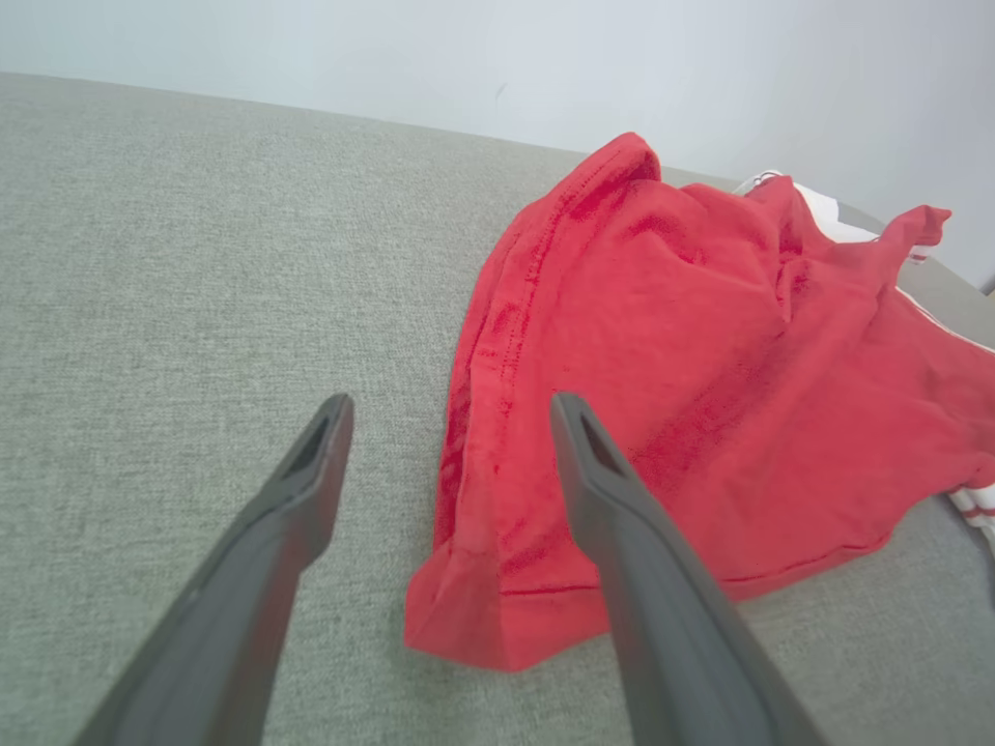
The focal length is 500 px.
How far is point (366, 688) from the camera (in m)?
0.12
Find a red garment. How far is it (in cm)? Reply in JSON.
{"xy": [798, 407], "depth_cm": 22.3}
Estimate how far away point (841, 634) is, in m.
0.17
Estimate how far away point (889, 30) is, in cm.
61.6
